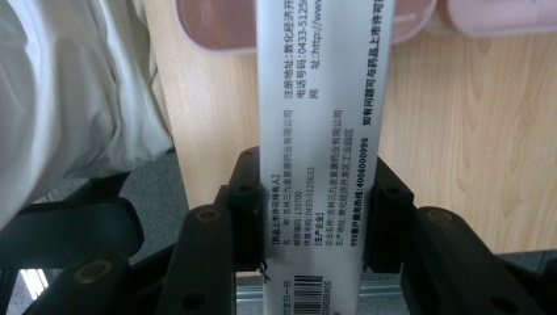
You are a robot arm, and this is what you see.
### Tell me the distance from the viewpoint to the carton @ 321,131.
2.9 in.

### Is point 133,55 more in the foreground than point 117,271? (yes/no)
No.

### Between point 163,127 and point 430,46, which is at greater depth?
Point 163,127.

